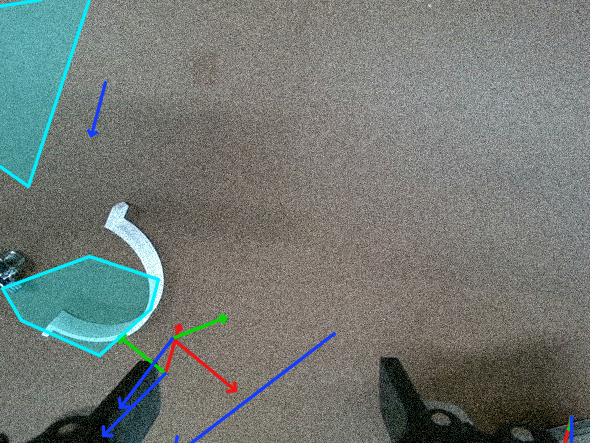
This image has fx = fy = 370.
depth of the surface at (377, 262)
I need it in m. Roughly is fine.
0.42 m
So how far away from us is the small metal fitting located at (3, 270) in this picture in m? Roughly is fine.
0.42 m
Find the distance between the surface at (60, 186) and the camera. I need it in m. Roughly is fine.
0.40 m
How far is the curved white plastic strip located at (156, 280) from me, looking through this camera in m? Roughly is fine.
0.42 m
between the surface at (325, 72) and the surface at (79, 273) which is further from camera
The surface at (79, 273)
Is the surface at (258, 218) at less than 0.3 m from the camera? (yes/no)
No
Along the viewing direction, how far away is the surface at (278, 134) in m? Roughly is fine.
0.38 m
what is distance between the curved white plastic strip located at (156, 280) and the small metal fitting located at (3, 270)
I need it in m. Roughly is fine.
0.18 m
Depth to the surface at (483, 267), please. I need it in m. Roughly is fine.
0.42 m
